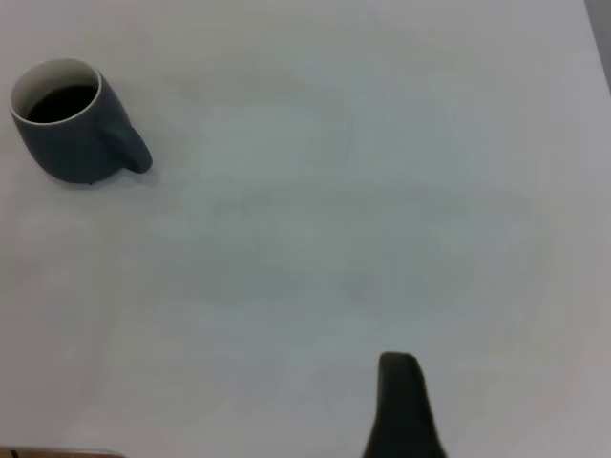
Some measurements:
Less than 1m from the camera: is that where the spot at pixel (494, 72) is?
yep
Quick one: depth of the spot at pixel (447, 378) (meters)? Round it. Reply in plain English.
The camera is separated from the spot at pixel (447, 378) by 0.48m.
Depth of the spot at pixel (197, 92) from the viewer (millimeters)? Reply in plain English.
Seen from the camera, the spot at pixel (197, 92) lies at a depth of 625mm.
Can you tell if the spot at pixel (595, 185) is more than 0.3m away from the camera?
yep
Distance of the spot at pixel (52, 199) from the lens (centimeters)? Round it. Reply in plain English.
The depth of the spot at pixel (52, 199) is 56cm.
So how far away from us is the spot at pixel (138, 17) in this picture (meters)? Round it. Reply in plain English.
The depth of the spot at pixel (138, 17) is 0.68m.
